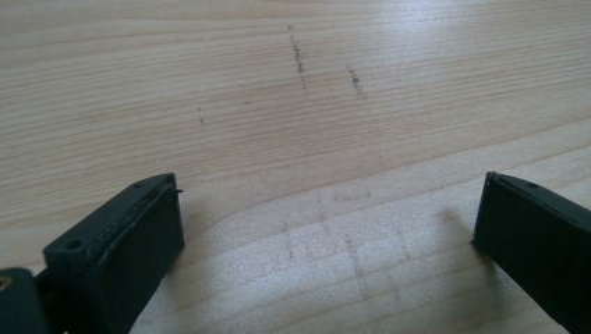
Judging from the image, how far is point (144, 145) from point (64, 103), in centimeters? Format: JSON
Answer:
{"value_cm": 4.3}
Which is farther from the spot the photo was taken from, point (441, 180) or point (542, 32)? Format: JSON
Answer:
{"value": "point (542, 32)"}
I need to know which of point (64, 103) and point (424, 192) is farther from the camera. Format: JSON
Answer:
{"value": "point (64, 103)"}
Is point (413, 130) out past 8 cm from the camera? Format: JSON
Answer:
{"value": true}
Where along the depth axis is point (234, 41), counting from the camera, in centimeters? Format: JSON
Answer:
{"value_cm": 13.8}
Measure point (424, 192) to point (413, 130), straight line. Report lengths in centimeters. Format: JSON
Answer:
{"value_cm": 2.6}
